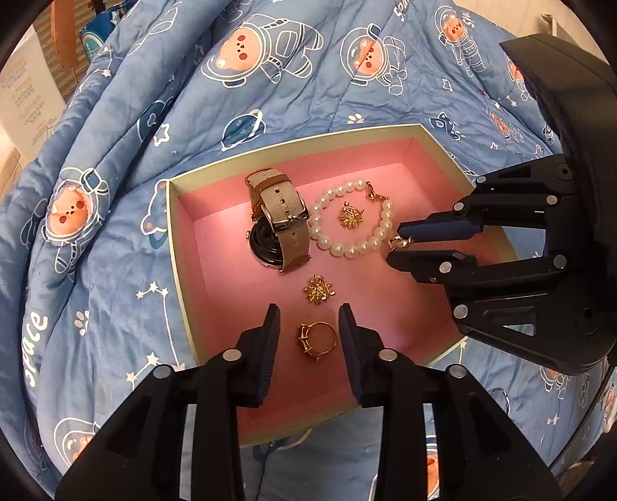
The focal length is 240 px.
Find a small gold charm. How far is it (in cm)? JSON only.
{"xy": [318, 291], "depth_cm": 14.6}
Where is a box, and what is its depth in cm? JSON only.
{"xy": [226, 291], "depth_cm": 14.4}
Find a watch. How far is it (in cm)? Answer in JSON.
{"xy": [279, 241], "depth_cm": 11.6}
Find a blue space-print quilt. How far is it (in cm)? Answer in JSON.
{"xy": [189, 84], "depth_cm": 15.5}
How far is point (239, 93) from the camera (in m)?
0.17
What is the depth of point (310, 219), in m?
0.17
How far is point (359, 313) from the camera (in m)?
0.14
